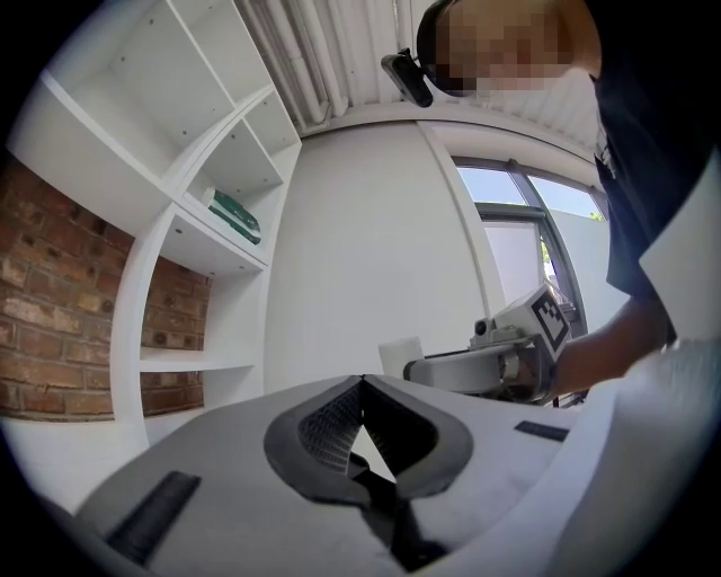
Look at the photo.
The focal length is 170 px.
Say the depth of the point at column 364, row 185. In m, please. It's 0.966 metres away.
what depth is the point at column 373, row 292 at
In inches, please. 29.5 inches, roughly.
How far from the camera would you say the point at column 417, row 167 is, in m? The depth is 0.965 metres.
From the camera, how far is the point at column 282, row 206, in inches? It's roughly 20.8 inches from the lens.
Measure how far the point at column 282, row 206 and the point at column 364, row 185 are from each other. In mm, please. ~636 millimetres
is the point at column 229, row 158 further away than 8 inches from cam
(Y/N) Y
